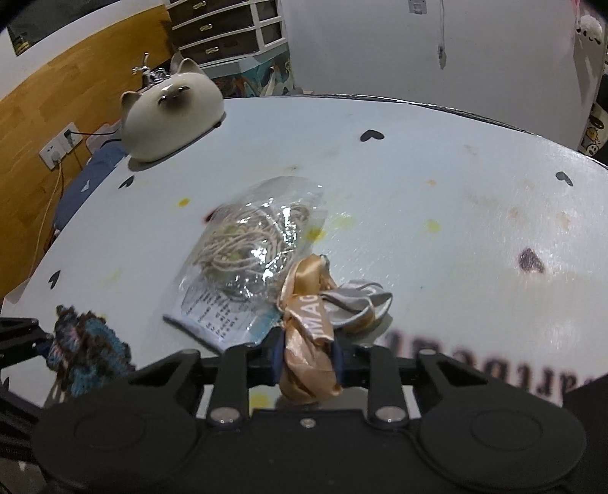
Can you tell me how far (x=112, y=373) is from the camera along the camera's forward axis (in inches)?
6.08

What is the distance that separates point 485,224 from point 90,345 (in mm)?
334

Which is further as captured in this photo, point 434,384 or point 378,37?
point 378,37

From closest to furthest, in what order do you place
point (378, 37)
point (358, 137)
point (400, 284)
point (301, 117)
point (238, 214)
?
point (400, 284), point (238, 214), point (358, 137), point (301, 117), point (378, 37)

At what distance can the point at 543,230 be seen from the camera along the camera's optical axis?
0.204 meters

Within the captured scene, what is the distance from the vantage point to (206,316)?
197 mm

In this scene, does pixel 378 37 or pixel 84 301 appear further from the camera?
pixel 378 37

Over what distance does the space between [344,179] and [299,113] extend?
0.182 metres

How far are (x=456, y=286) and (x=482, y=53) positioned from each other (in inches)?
36.40

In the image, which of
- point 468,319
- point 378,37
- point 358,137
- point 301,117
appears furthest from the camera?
point 378,37

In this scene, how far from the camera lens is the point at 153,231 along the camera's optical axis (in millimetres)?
280

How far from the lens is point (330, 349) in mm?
116

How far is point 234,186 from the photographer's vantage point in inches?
11.73

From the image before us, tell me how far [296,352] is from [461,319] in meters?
0.127

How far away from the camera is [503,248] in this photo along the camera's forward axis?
0.663 feet

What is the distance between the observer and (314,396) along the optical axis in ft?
0.384

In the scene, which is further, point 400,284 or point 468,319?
point 400,284

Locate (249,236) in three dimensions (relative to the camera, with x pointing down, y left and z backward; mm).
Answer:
(-20, 45, -206)

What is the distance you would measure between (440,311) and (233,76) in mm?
884

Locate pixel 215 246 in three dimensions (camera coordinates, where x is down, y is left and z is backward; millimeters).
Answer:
(-14, 73, -210)

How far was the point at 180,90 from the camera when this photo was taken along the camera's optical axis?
325 mm

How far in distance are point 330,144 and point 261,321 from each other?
8.99 inches

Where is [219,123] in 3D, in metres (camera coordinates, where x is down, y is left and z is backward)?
(-0.233, 0.150, -0.410)
